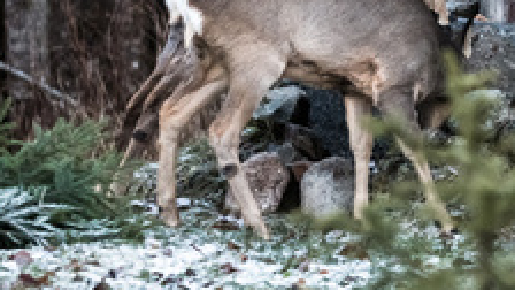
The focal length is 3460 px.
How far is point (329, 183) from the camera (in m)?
16.766
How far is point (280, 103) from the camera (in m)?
19.250
